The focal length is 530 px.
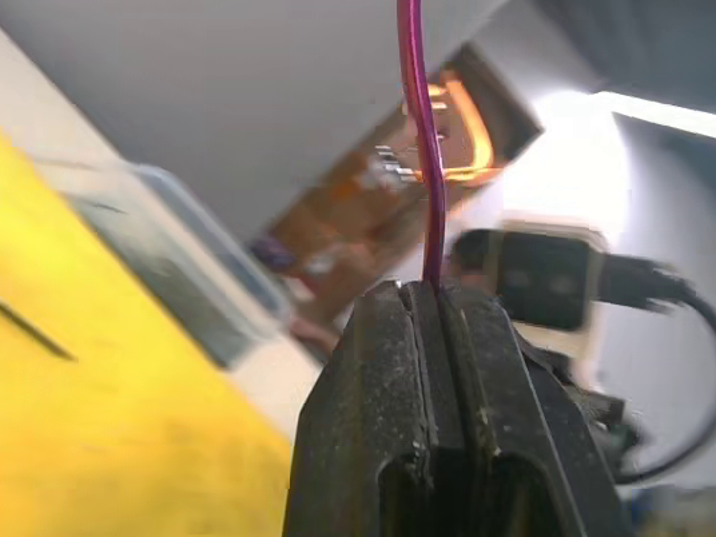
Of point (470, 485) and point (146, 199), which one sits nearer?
point (470, 485)

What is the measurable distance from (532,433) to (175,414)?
0.310 meters

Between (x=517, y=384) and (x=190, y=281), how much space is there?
0.434 metres

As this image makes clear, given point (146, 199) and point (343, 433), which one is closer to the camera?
point (343, 433)

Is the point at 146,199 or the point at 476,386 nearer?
the point at 476,386

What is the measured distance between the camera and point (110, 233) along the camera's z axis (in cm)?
46.7

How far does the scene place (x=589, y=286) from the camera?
206mm

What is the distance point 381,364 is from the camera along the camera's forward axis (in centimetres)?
6.6

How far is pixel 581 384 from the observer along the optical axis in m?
0.213

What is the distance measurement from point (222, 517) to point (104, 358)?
0.114 m

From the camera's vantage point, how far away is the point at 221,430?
0.356 meters

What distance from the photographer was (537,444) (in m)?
0.057

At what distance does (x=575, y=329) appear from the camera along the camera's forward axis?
0.211m

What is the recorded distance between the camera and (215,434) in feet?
1.143

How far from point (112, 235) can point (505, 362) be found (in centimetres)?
46.5

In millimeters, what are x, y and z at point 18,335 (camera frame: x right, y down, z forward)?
(-170, 34, 268)

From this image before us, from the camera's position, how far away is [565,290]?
0.677ft

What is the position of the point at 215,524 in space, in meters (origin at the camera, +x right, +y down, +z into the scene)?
(-0.075, 0.135, 0.281)

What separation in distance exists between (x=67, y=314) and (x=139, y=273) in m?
0.154

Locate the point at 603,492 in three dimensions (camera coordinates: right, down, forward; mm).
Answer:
(26, 24, 56)

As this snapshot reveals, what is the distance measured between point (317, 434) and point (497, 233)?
0.176m
